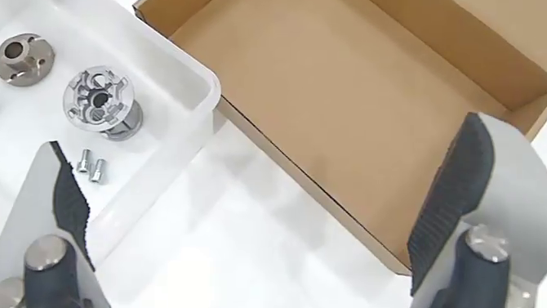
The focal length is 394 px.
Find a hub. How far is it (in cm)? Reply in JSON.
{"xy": [24, 57], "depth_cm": 37.2}
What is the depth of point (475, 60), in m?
0.387
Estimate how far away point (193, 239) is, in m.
0.342
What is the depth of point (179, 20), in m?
0.397
